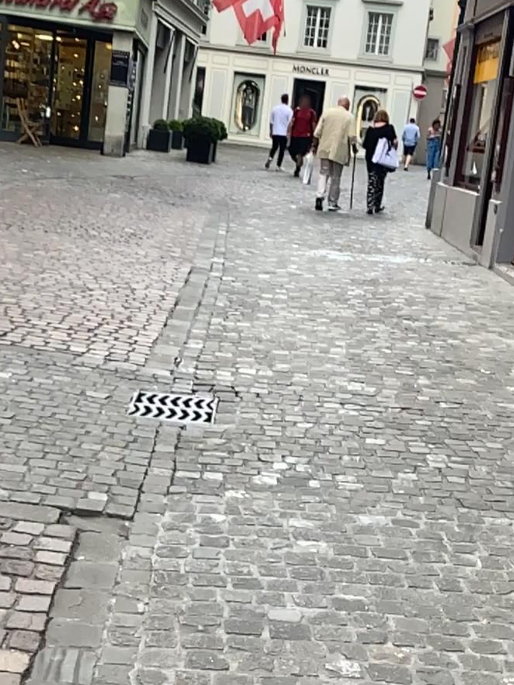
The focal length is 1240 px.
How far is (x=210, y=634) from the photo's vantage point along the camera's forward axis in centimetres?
322

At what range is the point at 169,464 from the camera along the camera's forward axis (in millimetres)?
4602

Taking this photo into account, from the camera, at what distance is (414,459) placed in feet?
16.1

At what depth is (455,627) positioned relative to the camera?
3398 mm

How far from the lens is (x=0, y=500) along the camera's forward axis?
13.1 feet
